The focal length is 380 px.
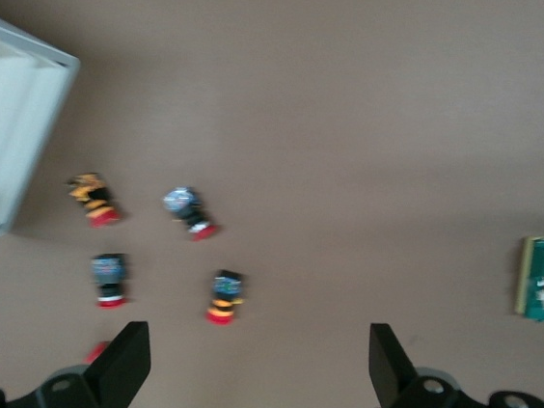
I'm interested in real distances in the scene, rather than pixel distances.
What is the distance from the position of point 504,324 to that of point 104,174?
65.6cm

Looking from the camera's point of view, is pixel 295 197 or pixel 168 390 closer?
pixel 295 197

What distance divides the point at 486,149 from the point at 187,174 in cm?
43.7

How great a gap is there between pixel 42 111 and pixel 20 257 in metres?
0.228

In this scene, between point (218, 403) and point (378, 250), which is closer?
point (378, 250)

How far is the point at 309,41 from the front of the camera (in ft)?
1.685

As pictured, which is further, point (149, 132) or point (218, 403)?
point (218, 403)

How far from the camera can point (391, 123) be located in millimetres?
529

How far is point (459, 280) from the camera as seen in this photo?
0.564 m

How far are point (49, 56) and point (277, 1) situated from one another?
0.302 metres

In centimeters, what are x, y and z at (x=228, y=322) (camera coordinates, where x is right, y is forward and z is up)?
(-6.5, 56.1, -17.7)

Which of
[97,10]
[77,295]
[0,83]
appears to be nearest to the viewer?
[0,83]

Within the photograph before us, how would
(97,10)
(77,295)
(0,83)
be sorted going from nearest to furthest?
(0,83)
(97,10)
(77,295)

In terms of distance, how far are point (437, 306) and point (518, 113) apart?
0.309m

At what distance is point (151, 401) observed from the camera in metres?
0.614

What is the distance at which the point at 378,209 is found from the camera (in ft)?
1.805

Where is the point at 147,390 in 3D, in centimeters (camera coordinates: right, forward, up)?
(-20.3, 61.1, -30.3)

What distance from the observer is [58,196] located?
562 millimetres

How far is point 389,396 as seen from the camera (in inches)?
4.74

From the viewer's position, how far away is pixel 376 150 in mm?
536

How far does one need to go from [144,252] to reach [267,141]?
0.823 ft

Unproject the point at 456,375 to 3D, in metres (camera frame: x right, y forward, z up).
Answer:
(0.298, 0.590, -0.277)

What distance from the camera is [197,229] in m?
0.537
